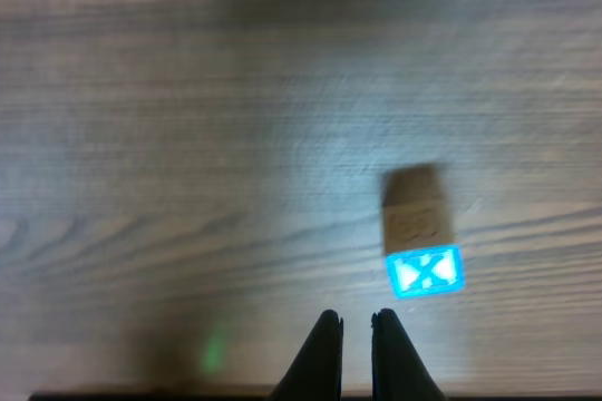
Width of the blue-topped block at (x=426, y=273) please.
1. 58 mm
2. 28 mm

2.

